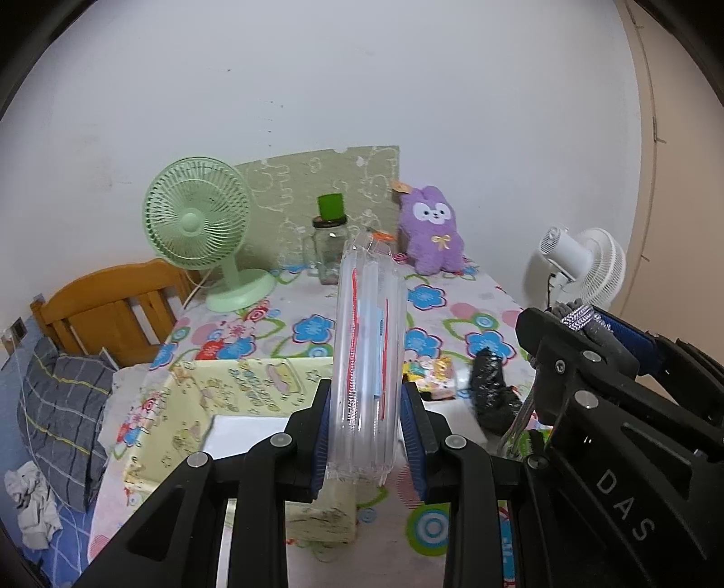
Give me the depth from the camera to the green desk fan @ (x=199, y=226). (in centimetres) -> approximately 38.8 centimetres
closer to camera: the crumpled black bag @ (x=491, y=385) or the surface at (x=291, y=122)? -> the crumpled black bag @ (x=491, y=385)
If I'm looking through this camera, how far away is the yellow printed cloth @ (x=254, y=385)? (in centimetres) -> approximately 26.9 centimetres
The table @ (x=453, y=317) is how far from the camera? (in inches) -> approximately 18.2 inches
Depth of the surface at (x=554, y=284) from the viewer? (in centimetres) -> approximately 66.0 centimetres
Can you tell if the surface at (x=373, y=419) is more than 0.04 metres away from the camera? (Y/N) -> Y
